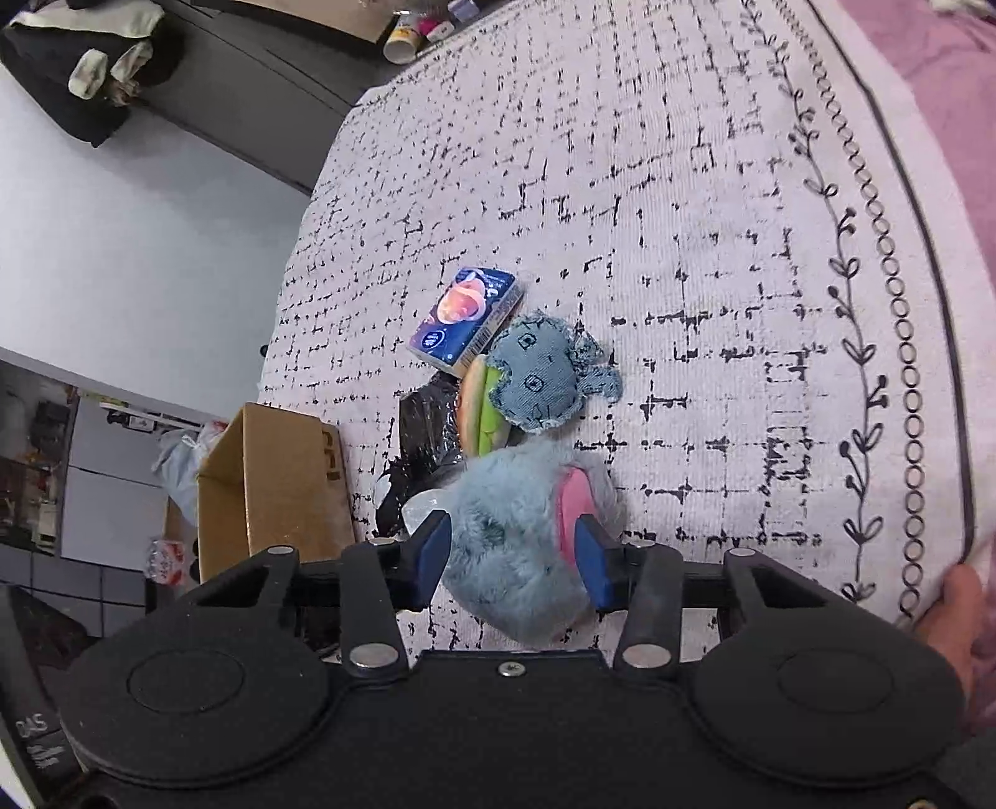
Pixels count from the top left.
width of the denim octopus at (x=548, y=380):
6.3 cm
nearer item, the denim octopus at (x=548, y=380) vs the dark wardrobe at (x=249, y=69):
the denim octopus
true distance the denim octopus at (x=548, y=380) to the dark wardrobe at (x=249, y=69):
140.7 cm
